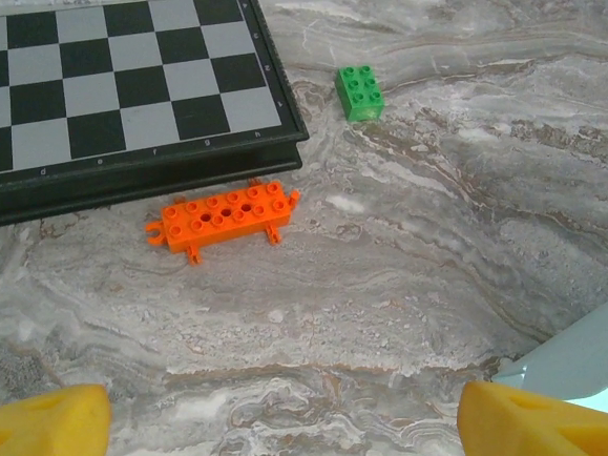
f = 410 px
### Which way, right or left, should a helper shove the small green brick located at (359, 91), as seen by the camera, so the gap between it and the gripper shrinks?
left

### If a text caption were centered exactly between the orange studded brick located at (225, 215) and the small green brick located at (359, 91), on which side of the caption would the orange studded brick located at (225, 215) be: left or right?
left

